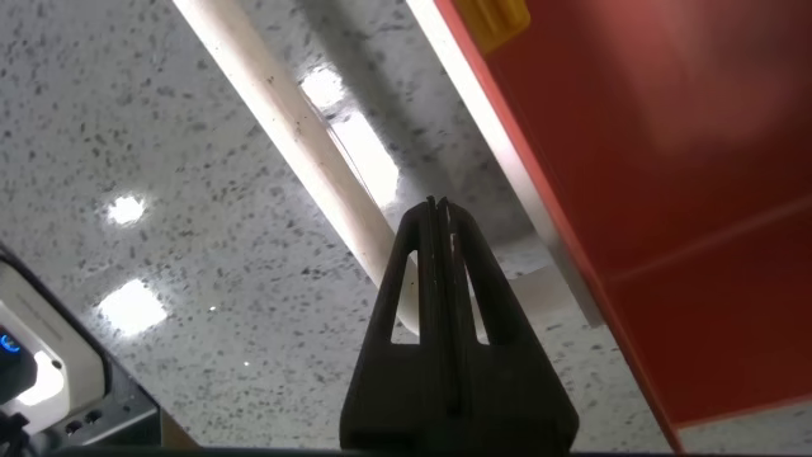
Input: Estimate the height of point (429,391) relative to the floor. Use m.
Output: 0.09
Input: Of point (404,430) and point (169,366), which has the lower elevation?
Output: point (169,366)
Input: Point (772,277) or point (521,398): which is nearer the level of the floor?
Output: point (772,277)
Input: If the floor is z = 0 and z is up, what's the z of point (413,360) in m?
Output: 0.08
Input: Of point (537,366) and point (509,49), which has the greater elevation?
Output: point (537,366)
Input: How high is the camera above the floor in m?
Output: 0.14
